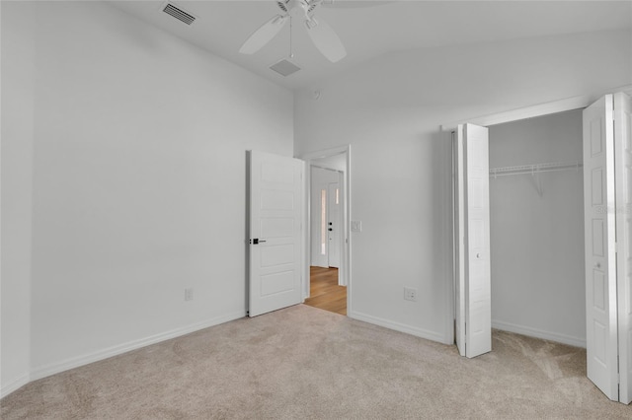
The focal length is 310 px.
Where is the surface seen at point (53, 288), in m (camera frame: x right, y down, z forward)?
(-2.01, 0.60, 2.37)

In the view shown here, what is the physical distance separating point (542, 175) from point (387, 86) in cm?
180

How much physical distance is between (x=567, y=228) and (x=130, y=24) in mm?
4448

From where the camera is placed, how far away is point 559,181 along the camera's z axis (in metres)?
2.94

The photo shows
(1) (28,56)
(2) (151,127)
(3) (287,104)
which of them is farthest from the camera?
(3) (287,104)

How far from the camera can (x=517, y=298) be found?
3.17 metres

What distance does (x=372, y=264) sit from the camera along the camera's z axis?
136 inches

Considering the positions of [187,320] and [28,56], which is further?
[187,320]

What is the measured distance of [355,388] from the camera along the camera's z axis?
2135 millimetres

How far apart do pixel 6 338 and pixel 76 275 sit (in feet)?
1.79

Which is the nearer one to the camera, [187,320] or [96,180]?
[96,180]

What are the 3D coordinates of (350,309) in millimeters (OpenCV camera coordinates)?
(402, 1171, 3646)

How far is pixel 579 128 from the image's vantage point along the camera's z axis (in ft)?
9.33

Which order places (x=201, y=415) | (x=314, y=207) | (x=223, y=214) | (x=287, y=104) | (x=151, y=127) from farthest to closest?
(x=314, y=207) > (x=287, y=104) > (x=223, y=214) > (x=151, y=127) > (x=201, y=415)

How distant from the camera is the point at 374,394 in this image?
2.06 m

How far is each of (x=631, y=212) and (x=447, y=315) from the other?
1553 mm

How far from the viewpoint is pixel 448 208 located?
9.53ft

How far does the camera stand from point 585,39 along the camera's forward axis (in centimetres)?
230

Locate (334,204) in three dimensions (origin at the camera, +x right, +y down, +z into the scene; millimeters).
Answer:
(420, -125, 7109)

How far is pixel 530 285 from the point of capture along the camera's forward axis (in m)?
3.11

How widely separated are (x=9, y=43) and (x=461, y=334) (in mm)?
4066

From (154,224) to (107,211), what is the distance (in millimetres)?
408

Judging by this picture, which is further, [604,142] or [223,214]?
[223,214]
